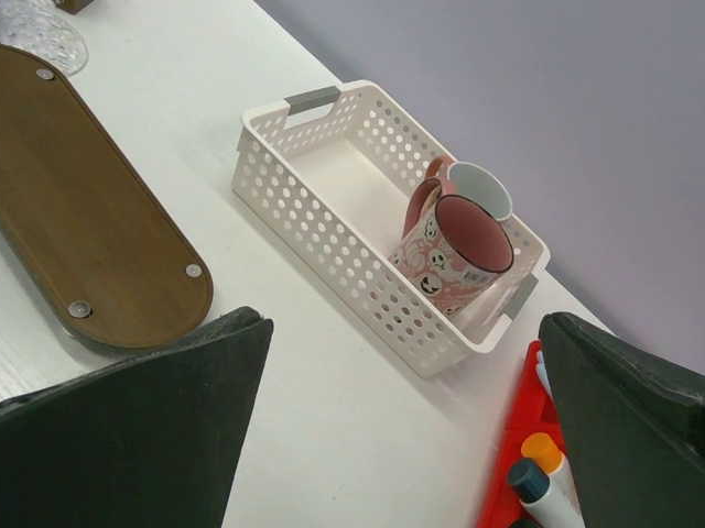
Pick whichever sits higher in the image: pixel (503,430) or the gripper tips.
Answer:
the gripper tips
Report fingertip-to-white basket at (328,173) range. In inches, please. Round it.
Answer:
17
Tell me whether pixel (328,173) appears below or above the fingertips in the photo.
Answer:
above
